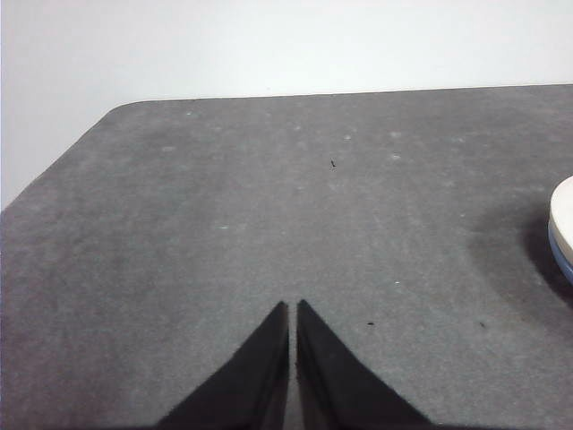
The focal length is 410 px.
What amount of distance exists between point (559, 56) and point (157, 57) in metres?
0.672

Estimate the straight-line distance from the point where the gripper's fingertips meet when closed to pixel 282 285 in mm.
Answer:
185

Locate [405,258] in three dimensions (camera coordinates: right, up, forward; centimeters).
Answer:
(9.0, -3.5, 32.8)

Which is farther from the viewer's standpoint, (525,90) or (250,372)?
(525,90)

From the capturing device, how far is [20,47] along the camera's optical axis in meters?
0.642

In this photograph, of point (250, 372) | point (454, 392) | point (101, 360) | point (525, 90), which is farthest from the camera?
point (525, 90)

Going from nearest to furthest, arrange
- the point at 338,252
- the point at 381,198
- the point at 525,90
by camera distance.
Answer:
the point at 338,252, the point at 381,198, the point at 525,90

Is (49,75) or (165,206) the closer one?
(165,206)

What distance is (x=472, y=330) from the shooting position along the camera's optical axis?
265mm

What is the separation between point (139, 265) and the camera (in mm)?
332

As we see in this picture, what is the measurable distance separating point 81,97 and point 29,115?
0.098 metres

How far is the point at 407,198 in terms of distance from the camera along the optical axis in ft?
1.338

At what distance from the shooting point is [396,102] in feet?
2.167

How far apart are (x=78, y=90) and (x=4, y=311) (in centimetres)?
50.1

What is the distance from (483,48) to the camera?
0.679m

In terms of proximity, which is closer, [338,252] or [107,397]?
[107,397]

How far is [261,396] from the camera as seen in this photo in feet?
0.253

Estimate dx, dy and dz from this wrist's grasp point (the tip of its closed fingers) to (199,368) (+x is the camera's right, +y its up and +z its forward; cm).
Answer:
(-5.8, -6.3, 12.4)

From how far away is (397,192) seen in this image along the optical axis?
0.419 metres

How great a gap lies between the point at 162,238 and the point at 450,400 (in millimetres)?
258

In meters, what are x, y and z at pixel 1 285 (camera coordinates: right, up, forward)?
(-0.227, -0.054, 0.317)

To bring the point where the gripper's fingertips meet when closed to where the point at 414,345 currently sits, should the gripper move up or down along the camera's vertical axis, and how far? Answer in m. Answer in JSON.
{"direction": "down", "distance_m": 0.052}

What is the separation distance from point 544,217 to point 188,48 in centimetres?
56.0

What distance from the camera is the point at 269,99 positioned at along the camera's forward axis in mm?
697

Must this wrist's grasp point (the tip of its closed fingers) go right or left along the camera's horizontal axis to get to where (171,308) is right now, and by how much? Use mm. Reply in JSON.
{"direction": "left", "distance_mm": 88}

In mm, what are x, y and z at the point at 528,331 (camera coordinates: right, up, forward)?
(151, -75, 262)

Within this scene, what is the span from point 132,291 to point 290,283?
119 millimetres
